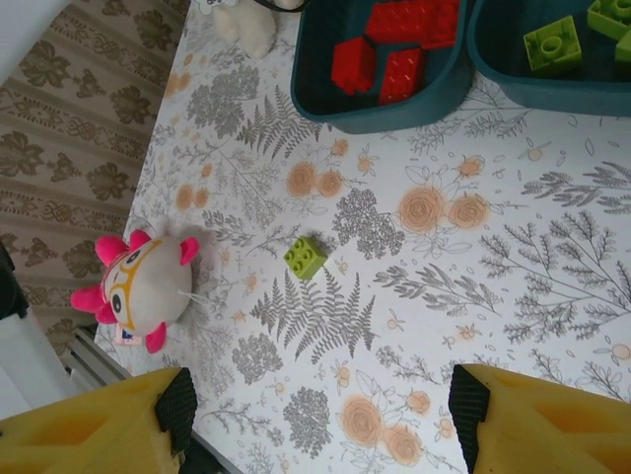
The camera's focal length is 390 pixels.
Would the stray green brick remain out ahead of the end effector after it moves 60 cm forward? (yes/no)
No
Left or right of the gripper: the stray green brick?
Left
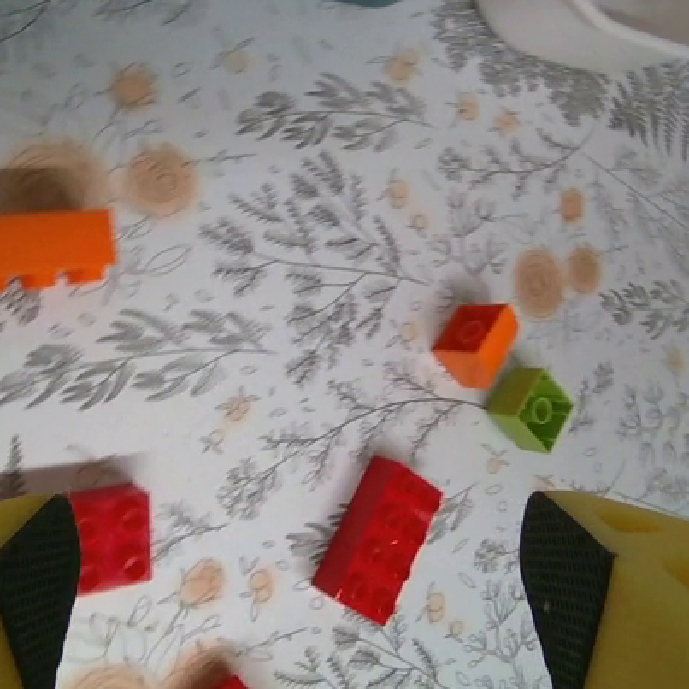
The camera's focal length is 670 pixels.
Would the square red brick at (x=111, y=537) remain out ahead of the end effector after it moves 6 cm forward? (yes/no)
Yes
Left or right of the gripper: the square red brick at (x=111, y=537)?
Left
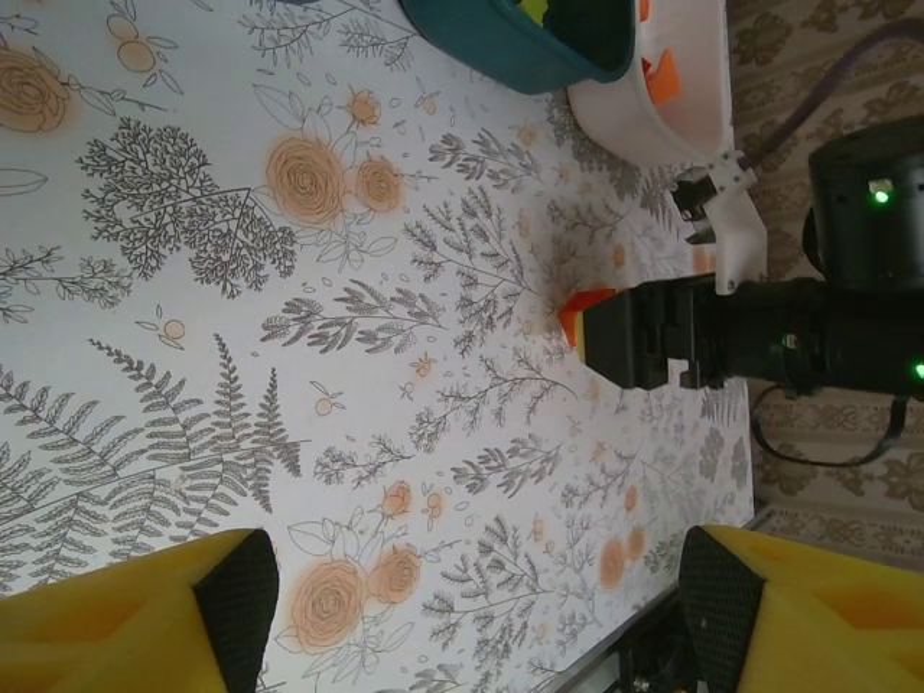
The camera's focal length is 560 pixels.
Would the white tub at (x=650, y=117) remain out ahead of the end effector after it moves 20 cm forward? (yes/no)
Yes
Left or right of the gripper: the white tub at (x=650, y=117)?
Right
